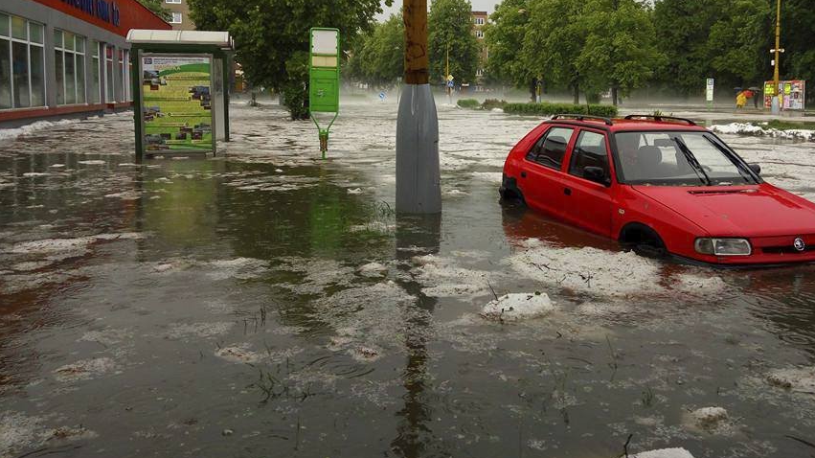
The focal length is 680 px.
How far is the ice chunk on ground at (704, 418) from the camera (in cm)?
333.0
